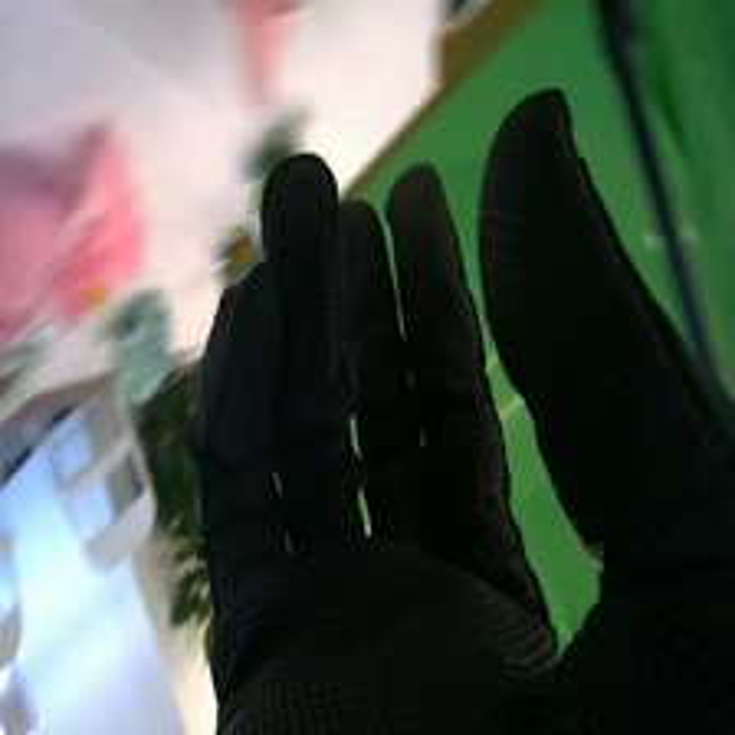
What's the range from the camera to the spot at pixel (50, 83)? Measure in cm. Format: JSON

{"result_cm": 12}

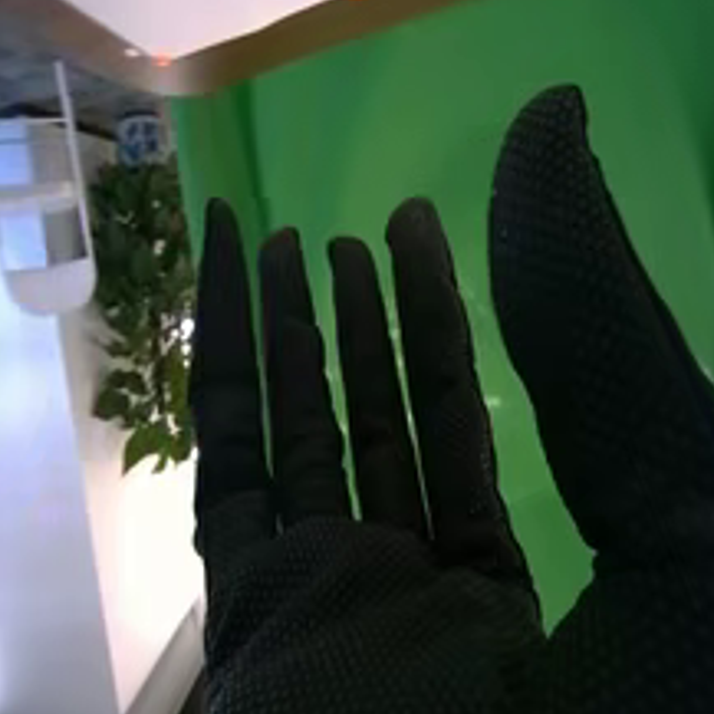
What's the range from the camera to the spot at pixel (11, 478)? Measure in cm. Format: JSON

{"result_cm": 242}

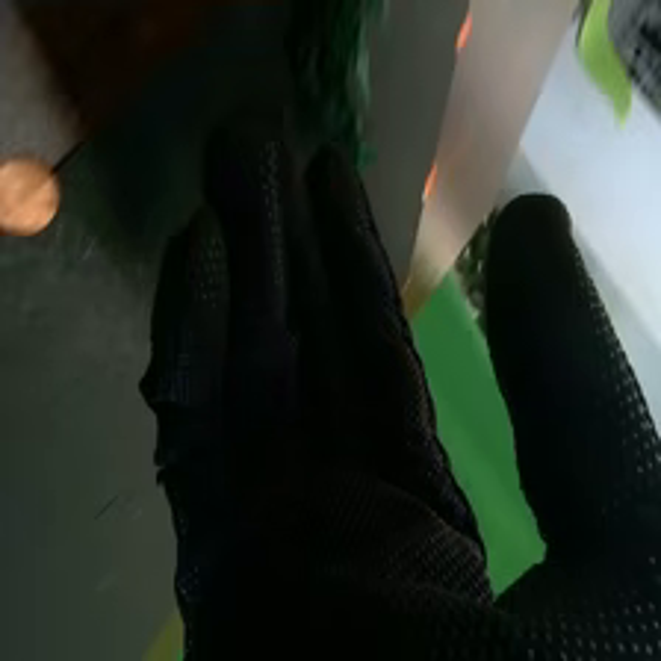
What's the range from the camera to the spot at pixel (464, 467)? Measure in cm. Format: JSON

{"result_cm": 121}

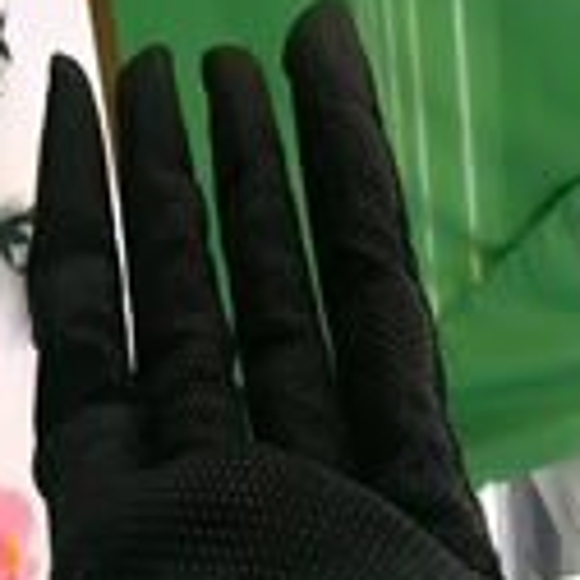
What's the range from the camera to the spot at pixel (16, 402)? Measure in cm. Format: JSON

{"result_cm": 30}

